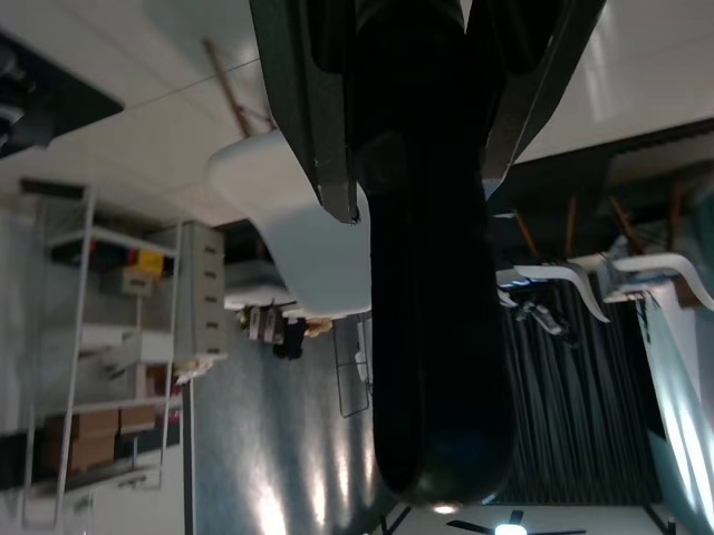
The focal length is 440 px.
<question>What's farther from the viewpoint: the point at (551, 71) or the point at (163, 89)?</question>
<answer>point at (163, 89)</answer>
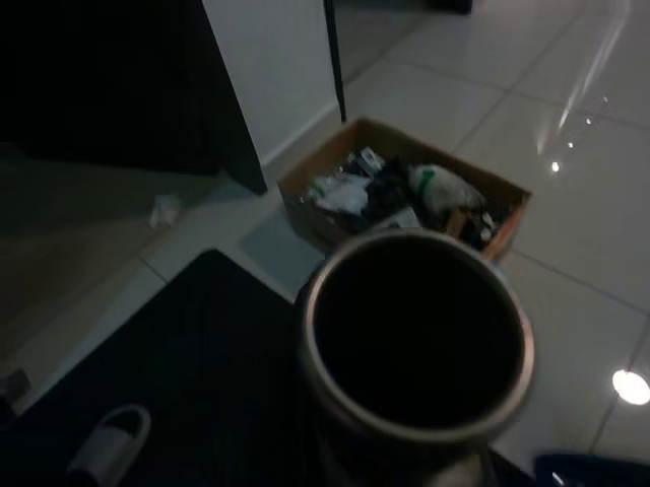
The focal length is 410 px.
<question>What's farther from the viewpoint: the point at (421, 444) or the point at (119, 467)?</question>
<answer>point at (119, 467)</answer>
